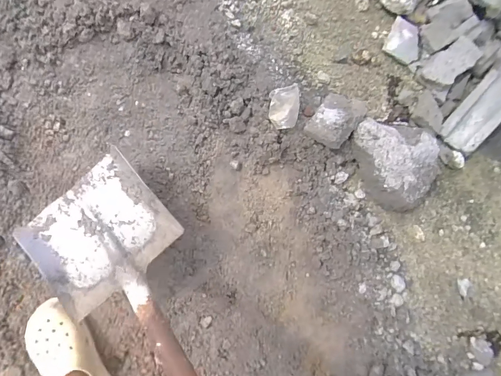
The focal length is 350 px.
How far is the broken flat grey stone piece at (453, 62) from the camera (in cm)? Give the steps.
Edge pixels: (421, 82), (471, 40)
Real span: about 15.7 cm
Span in pixels = sqrt((471 - 421)^2 + (82 - 40)^2) = 65 px
Distance = focal length * real span / span in pixels = 350 * 15.7 / 65 = 84.5 cm
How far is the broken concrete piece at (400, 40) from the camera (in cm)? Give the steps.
Edge pixels: (414, 25), (395, 59)
Real span: about 9.6 cm
Span in pixels = sqrt((414 - 395)^2 + (59 - 25)^2) = 39 px
Distance = focal length * real span / span in pixels = 350 * 9.6 / 39 = 86.2 cm
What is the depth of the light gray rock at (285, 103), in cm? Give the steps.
Edge pixels: (284, 87), (284, 129)
Real span: about 9.2 cm
Span in pixels = 129 - 87 = 42 px
Distance = focal length * real span / span in pixels = 350 * 9.2 / 42 = 76.7 cm
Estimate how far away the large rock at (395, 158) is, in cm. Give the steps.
Edge pixels: (395, 124), (395, 211)
Real span: about 19.6 cm
Span in pixels = 211 - 124 = 87 px
Distance = focal length * real span / span in pixels = 350 * 19.6 / 87 = 78.9 cm
